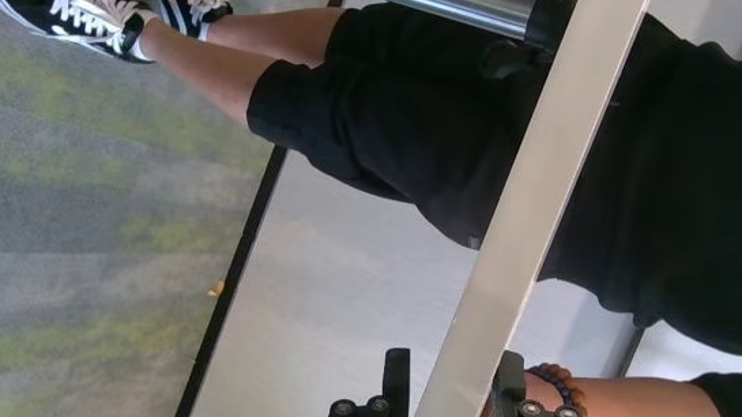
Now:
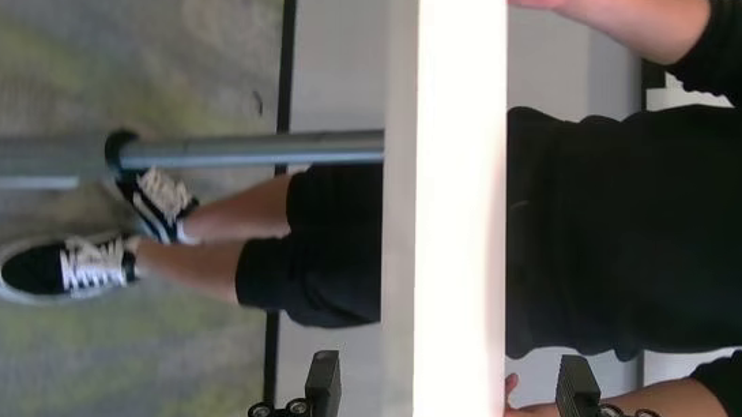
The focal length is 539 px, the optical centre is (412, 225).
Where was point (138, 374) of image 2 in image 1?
[114, 176]
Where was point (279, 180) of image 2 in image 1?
[330, 12]
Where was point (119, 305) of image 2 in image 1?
[112, 94]
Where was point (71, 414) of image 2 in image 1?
[30, 190]
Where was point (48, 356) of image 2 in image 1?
[19, 117]
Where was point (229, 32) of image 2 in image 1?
out of view
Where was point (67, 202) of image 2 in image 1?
out of view
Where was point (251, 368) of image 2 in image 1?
[234, 216]
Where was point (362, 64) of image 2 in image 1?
out of view
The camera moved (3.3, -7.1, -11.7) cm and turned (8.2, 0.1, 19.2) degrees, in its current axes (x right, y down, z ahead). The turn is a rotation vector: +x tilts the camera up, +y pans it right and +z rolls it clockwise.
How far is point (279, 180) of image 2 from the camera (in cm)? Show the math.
In image 1: (330, 12)
Lens distortion: small
With the camera's turn undone = (330, 12) rotated by (-8.2, -0.1, -19.2) degrees = (282, 132)
Disparity in y = 132 - 180 = -48 px
Pixels from centre = 132 - 225 = -93 px
Depth = (focal length * move down - pixels from centre * move ahead) / disparity = (539 * (-7.1) - (-93) * (-11.7)) / (-48) = (-3826.9 - 1088.1) / (-48) = -4915 / (-48) = 102.4 cm
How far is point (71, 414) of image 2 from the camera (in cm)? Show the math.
In image 1: (30, 190)
Lens distortion: small
With the camera's turn undone = (30, 190) rotated by (-8.2, -0.1, -19.2) degrees = (45, 396)
Disparity in x = 45 - 71 = -26 px
Pixels from centre = 45 - 412 = -367 px
Depth = (focal length * move right - pixels from centre * move ahead) / disparity = (539 * 3.3 - (-367) * (-11.7)) / (-26) = (1778.7 - 4293.9) / (-26) = -2515.2 / (-26) = 96.7 cm
